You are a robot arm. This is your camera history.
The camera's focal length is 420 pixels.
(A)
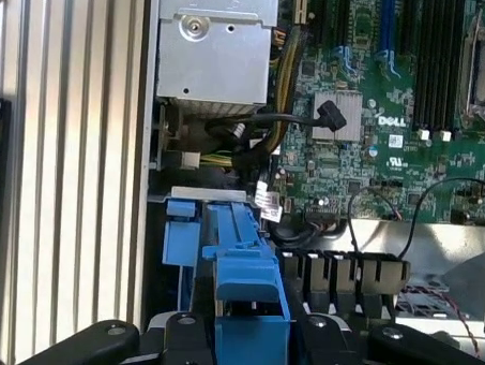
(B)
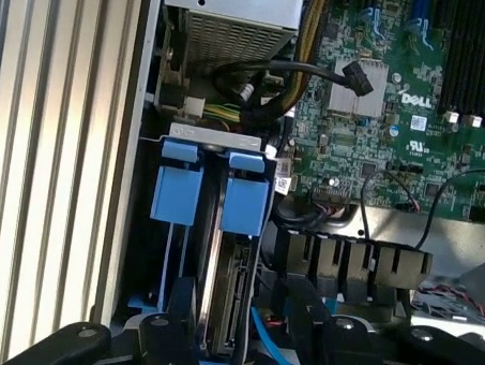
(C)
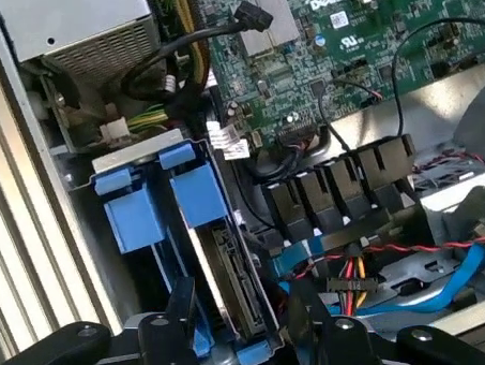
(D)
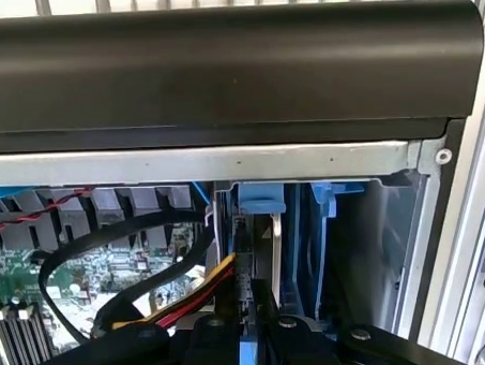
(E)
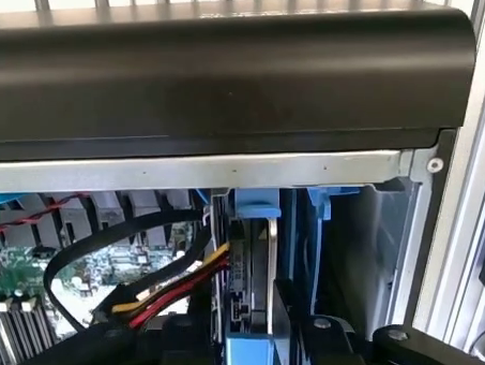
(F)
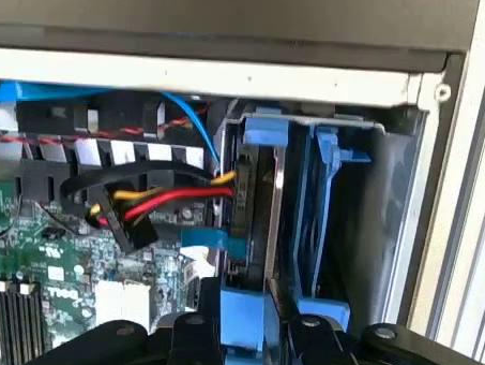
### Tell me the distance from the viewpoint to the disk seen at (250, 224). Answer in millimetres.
177mm.

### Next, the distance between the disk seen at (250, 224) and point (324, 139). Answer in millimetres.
46mm.

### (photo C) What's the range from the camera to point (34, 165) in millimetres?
341mm.

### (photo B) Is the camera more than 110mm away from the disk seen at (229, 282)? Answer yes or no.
Yes.

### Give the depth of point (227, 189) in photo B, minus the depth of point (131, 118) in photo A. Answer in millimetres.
-193mm.

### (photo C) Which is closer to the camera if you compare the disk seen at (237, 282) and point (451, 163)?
The disk seen at (237, 282).

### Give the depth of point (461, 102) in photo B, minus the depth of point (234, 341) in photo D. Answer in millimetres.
267mm.

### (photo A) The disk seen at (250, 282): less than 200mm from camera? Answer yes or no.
Yes.

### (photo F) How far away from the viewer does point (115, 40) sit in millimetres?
139mm.

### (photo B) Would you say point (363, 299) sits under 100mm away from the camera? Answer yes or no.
No.

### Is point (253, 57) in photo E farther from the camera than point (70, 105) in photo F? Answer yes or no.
No.

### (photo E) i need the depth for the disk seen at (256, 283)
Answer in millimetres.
179mm.

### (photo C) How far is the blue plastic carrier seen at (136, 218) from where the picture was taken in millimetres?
200mm.

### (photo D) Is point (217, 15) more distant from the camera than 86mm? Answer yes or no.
Yes.

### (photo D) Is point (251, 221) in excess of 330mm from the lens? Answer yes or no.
No.

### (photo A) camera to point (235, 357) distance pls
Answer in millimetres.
114mm.

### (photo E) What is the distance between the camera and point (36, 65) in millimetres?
117mm.

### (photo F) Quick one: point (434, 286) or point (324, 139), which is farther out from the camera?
Point (434, 286).

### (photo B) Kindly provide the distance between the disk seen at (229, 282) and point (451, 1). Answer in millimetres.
302mm.

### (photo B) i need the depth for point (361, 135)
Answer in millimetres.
359mm.

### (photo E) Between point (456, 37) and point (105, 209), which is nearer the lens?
Point (456, 37).

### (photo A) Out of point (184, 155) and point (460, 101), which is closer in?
Point (184, 155).

